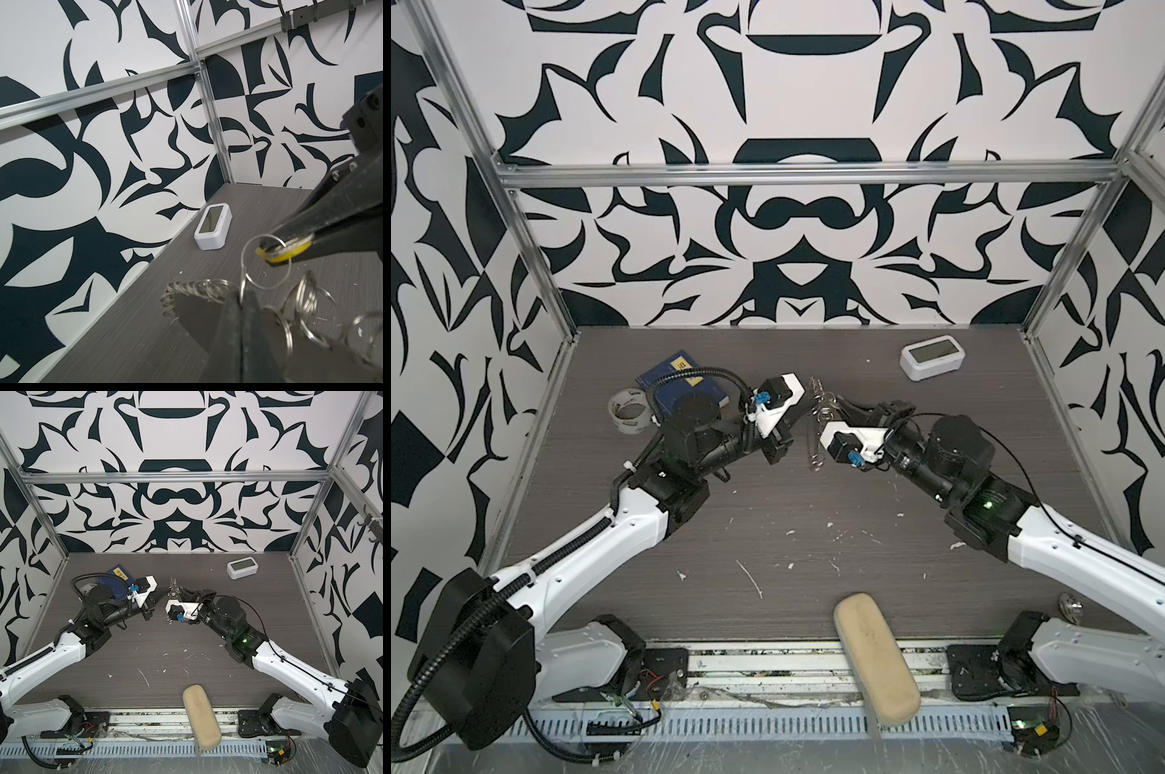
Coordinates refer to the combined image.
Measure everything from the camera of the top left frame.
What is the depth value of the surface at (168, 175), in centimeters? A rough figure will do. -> Roughly 71 centimeters from the viewpoint.
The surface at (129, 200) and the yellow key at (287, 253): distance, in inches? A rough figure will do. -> They're about 22 inches apart.
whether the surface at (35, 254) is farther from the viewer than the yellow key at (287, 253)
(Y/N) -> Y
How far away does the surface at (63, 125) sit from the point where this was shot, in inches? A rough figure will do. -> The depth is 20 inches.
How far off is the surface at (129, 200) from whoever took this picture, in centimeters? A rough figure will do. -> I'd say 62 centimeters.
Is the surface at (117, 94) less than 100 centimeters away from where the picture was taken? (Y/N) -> Y
